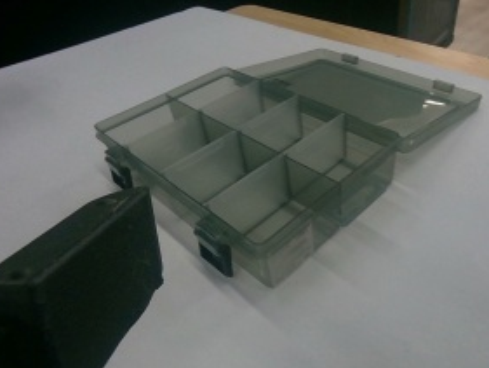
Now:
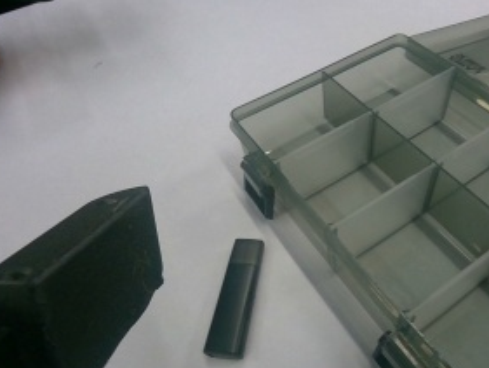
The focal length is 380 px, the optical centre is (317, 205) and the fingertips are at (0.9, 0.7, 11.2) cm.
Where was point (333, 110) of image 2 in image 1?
[181, 122]
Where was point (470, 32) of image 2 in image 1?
[288, 65]
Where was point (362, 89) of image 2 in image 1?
[203, 106]
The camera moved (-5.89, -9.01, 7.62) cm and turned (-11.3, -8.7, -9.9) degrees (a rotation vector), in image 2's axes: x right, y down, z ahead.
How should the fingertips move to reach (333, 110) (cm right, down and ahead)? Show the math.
In image 1: (181, 122)
Lens distortion: small
With the camera's turn undone = (181, 122) rotated by (11.3, 8.7, 9.9) degrees = (259, 26)
Shift in y = 26 - 110 = -84 px
Pixels from centre = 26 - 205 = -179 px
Depth = (focal length * move down - pixels from centre * move ahead) / shift = (380 * (-9.01) - (-179) * 7.62) / (-84) = (-3423.8 - (-1363.98)) / (-84) = -2059.82 / (-84) = 24.5 cm
Right of the camera = (x - centre x) * depth / focal length = (333 - 317) * 24.5 / 380 = 1.0 cm
Down from the camera = (y - centre y) * depth / focal length = (110 - 205) * 24.5 / 380 = -6.1 cm
Offset = (right, down, depth) - fingertips = (1.0, -6.1, 24.5) - (0.9, 0.7, 11.2) = (0.1, -6.8, 13.3) cm
Between the fingers? no
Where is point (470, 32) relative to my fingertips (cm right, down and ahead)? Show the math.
In image 1: (288, 65)
Lens distortion: small
With the camera's turn undone = (288, 65) rotated by (11.3, 8.7, 9.9) degrees = (380, -27)
Shift in x = 380 - 470 = -90 px
Pixels from centre = 380 - 317 = 63 px
Depth = (focal length * move right - pixels from centre * move ahead) / shift = (380 * (-5.89) - 63 * 7.62) / (-90) = (-2238.2 - 480.06) / (-90) = -2718.26 / (-90) = 30.2 cm
Right of the camera: about 12.3 cm
Down from the camera: about -13.9 cm
Offset = (right, down, depth) - fingertips = (12.3, -13.9, 30.2) - (0.9, 0.7, 11.2) = (11.4, -14.6, 19.0) cm
Between the fingers? no
